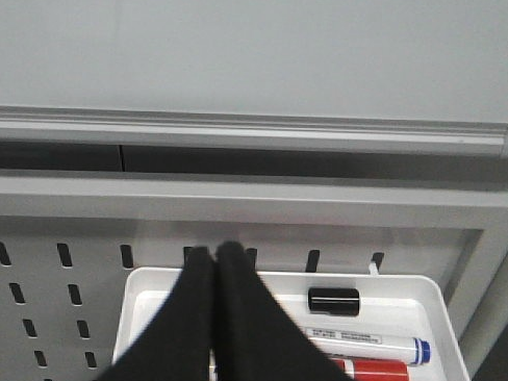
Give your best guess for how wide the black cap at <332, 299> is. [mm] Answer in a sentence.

A grasp on the black cap at <332, 299> requires a jaw opening of about 17 mm.

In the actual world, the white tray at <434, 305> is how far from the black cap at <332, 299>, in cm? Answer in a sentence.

A straight line from the white tray at <434, 305> to the black cap at <332, 299> would be 6.3 cm long.

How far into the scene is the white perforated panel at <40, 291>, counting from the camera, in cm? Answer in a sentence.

The depth of the white perforated panel at <40, 291> is 35.7 cm.

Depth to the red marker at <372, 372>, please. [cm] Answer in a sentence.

The estimated depth of the red marker at <372, 372> from the camera is 29.0 cm.

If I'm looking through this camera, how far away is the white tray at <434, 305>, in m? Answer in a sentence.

The white tray at <434, 305> appears at a camera distance of 0.327 m.

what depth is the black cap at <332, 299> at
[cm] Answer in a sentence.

From the viewpoint of this photo, the black cap at <332, 299> is 33.5 cm away.

